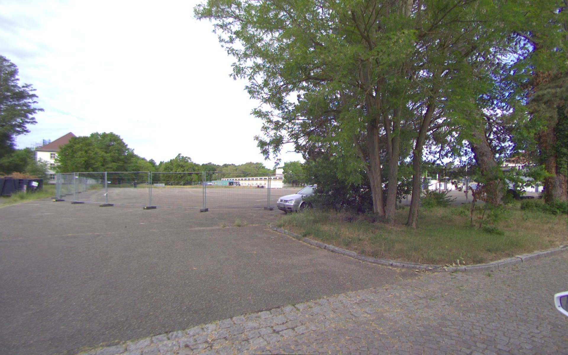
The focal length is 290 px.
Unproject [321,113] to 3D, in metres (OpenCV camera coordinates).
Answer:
(1.16, -2.08, 9.57)

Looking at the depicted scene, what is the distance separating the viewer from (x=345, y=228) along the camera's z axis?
789cm

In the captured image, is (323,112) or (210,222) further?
(210,222)

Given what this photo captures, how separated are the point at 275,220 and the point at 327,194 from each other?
2771 millimetres

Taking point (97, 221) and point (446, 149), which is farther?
point (97, 221)

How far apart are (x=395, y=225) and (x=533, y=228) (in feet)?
15.0

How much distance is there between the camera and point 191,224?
10.2m

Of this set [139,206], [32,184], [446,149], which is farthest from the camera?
[32,184]

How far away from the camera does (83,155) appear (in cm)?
6487

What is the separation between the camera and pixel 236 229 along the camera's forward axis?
30.4 feet

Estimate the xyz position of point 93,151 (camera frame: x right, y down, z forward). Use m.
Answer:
(-44.43, -6.21, 67.36)

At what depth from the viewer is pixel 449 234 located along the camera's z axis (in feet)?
24.3

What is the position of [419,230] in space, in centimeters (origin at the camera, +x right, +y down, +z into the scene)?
(371, 136, 810)

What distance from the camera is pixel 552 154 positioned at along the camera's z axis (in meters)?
13.0

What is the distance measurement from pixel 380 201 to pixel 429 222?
219 cm

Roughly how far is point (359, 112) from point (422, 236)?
11.6 ft

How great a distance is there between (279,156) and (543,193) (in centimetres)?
1226

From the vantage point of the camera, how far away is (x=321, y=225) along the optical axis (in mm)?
8886

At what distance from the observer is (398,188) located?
10.5m

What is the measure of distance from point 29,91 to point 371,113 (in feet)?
304

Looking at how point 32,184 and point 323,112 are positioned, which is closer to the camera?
point 323,112

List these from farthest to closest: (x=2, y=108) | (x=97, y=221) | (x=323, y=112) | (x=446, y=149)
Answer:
(x=2, y=108) → (x=97, y=221) → (x=323, y=112) → (x=446, y=149)

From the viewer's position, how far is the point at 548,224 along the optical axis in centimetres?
934
